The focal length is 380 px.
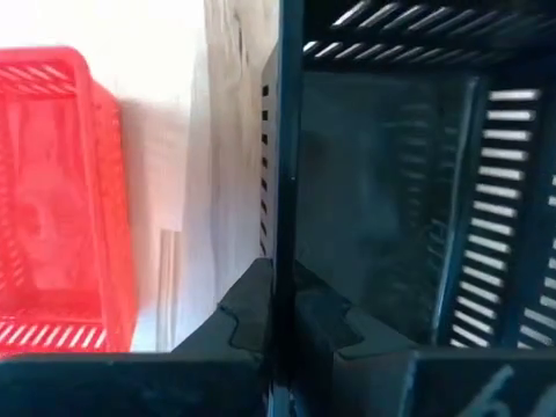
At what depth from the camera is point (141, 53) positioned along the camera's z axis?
178mm

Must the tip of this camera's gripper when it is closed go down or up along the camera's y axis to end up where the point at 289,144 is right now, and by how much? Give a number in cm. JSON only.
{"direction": "up", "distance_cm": 3.4}

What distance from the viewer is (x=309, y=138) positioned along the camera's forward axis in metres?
0.193

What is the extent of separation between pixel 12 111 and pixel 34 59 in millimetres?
76

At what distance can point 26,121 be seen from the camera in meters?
0.183

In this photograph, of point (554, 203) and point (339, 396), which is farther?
point (554, 203)

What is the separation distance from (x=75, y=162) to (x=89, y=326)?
0.093 meters

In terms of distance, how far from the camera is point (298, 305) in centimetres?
7.9

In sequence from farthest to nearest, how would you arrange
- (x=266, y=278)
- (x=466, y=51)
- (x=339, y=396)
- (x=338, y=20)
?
(x=466, y=51), (x=338, y=20), (x=266, y=278), (x=339, y=396)

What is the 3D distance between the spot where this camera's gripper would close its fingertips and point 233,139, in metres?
0.099

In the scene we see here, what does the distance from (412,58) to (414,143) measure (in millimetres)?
44

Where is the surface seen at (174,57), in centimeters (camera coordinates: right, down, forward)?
(-5.1, -7.4, 17.9)

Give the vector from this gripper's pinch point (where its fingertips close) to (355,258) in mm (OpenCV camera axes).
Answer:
(42, 8, 102)

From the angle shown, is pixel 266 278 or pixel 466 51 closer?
pixel 266 278

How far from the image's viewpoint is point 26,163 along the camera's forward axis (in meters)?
0.188

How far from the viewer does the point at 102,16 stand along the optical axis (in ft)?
0.569

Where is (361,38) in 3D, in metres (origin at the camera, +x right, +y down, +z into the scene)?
(0.033, -0.067, 0.152)

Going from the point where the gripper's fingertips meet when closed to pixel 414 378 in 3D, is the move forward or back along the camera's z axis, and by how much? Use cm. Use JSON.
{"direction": "back", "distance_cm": 7.1}

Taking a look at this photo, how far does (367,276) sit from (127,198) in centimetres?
13.9

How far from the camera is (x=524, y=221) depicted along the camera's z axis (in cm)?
18.6

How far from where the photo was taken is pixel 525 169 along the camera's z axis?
18.4 cm

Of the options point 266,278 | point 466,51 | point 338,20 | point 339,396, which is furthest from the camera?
point 466,51

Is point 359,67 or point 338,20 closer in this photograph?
point 338,20

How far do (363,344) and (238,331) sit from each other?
21mm

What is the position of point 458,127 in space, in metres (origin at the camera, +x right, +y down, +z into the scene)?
(0.093, -0.042, 0.204)

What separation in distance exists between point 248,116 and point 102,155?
7.4 cm

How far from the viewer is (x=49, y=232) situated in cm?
19.8
